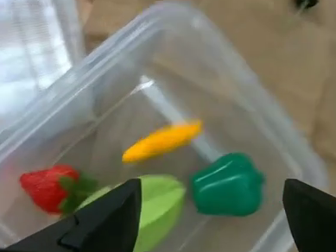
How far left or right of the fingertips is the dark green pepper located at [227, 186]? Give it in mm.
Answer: Right by 15 millimetres.
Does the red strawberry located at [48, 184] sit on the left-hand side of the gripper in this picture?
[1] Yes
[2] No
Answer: [1]
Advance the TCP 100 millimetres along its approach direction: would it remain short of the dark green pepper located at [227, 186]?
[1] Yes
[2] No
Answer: [2]
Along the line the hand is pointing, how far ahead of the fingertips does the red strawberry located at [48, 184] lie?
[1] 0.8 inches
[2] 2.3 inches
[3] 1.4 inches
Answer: [2]
